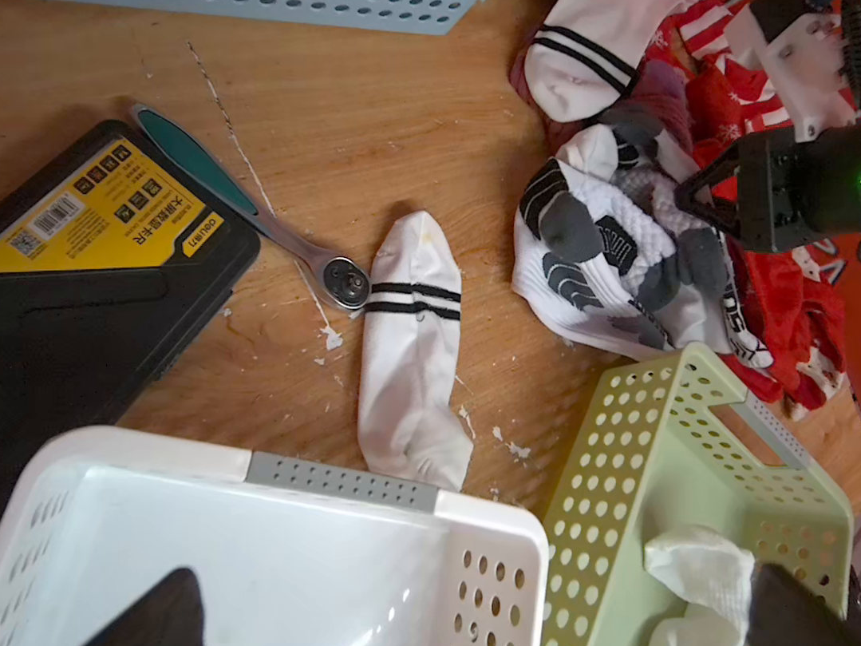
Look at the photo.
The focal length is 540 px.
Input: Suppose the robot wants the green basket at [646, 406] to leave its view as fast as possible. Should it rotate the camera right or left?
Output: left
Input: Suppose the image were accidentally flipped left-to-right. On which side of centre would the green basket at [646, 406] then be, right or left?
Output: left
